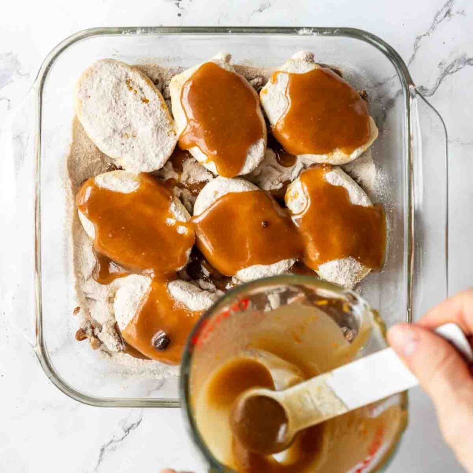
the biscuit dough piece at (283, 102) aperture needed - 6.8 cm
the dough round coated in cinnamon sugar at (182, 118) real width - 5.1 cm
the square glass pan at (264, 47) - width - 22.8 cm
